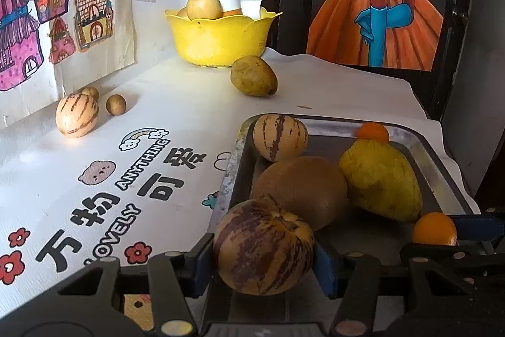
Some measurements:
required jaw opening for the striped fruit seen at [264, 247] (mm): 44
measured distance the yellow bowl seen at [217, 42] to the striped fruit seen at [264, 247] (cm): 41
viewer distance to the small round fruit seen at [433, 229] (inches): 6
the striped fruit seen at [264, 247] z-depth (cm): 12
